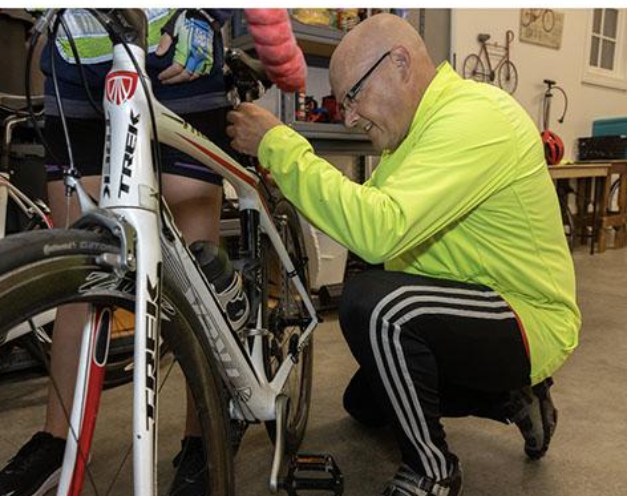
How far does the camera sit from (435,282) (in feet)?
3.39

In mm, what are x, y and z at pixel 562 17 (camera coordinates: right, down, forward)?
(2262, -2097, 4849)

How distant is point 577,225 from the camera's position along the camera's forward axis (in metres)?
4.55

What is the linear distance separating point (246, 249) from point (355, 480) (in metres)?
0.58

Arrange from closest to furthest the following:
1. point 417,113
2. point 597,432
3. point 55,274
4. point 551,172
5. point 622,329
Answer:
point 55,274 → point 417,113 → point 597,432 → point 622,329 → point 551,172

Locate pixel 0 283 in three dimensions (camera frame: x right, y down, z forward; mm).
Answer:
(-259, 30, 413)

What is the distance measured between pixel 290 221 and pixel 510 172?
55cm

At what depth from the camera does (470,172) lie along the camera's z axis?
92cm

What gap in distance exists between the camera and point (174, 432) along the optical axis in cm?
135

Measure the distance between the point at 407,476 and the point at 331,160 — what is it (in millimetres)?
2169

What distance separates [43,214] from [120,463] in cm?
84

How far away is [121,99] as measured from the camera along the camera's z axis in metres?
0.61

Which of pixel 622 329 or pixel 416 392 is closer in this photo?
pixel 416 392

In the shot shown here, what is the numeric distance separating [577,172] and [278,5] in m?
3.86

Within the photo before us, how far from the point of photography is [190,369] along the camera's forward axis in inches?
26.7

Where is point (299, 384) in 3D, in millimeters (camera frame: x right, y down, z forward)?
(-40, 377, 1426)

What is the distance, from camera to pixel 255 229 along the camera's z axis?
3.56ft

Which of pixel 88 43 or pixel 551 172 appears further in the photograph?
pixel 551 172

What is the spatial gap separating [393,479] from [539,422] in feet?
1.28

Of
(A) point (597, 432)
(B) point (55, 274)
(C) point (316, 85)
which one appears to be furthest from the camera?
(C) point (316, 85)

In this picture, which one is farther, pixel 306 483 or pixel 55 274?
pixel 306 483

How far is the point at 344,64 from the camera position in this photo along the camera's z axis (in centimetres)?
103

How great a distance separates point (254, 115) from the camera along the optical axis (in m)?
0.99
